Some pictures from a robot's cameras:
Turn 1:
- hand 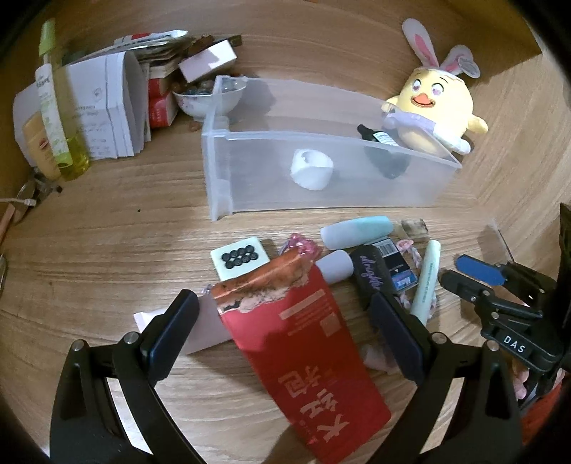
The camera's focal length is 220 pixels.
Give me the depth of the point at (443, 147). I'd estimate 20.2 centimeters.
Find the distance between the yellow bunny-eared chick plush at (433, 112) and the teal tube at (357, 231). About 28.0 centimeters, straight-line.
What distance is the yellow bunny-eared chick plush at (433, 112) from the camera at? 25.8 centimeters or so.
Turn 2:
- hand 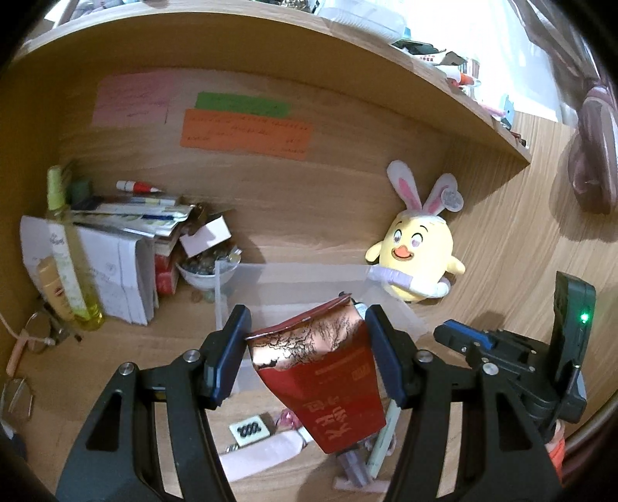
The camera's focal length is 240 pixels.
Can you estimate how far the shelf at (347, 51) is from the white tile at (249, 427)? That's roughly 35.4 centimeters.
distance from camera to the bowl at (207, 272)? The bowl at (207, 272) sits about 32.0 centimeters away.
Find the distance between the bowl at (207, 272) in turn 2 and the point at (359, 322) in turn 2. That's roughly 27.3 centimeters.
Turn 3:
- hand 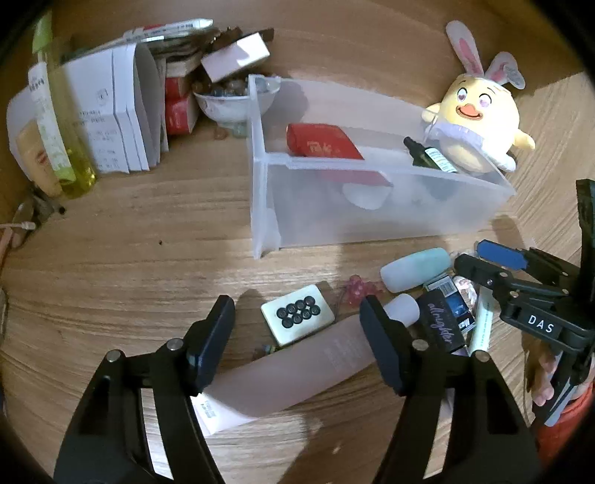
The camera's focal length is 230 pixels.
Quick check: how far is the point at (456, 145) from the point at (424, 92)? Looks like 13.2 centimeters.
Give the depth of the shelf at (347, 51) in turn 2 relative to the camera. 14.5 centimeters from the camera.
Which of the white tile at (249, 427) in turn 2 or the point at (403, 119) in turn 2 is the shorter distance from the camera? Pretty sure it's the white tile at (249, 427) in turn 2.
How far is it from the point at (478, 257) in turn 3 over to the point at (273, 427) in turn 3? ~23.5 centimeters
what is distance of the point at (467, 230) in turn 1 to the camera 23.0 centimeters or so.
